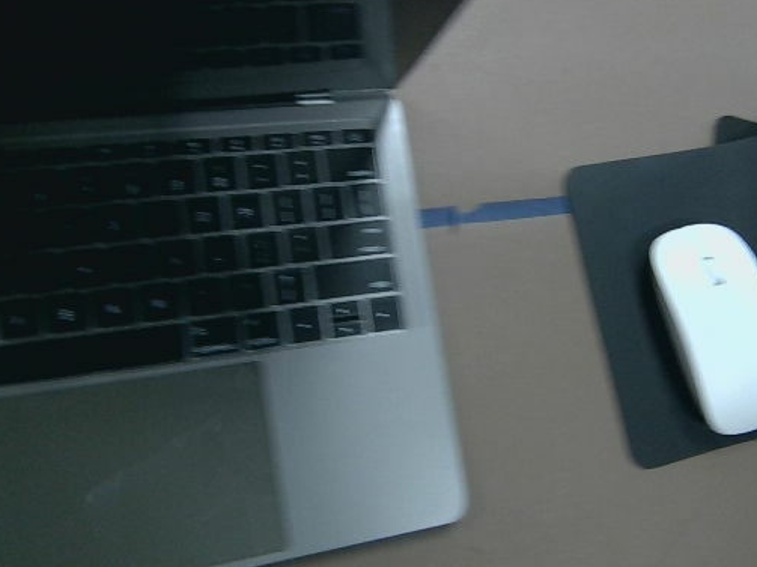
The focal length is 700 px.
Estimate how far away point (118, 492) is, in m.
0.300
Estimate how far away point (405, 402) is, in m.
0.335
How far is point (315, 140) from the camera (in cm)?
33.6
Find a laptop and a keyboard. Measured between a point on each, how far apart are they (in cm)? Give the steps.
Laptop: pixel (202, 379), depth ≈ 31.4 cm
Keyboard: pixel (109, 257), depth ≈ 30.9 cm
Offset in the image plane ≈ 6.8 cm
Depth offset = 31.4 - 30.9 = 0.5 cm
Total distance = sqrt(offset in the image plane^2 + depth offset^2) = sqrt(6.8^2 + 0.5^2) = 6.8 cm
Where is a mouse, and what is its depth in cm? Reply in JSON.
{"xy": [720, 307], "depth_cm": 35.6}
